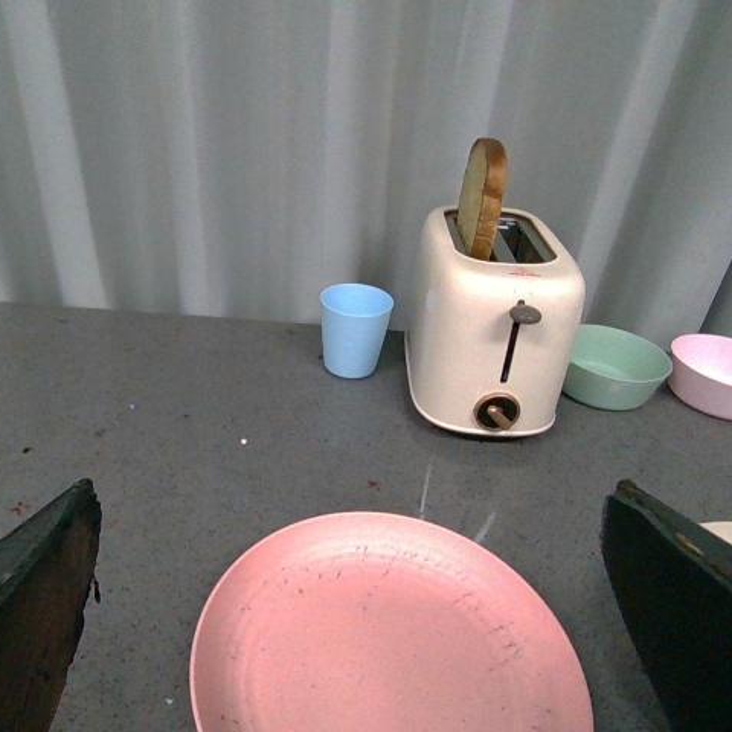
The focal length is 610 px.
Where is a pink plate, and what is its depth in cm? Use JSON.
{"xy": [353, 621], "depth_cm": 40.5}
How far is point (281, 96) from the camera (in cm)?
64.9
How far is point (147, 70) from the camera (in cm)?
64.3
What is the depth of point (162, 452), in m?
0.552
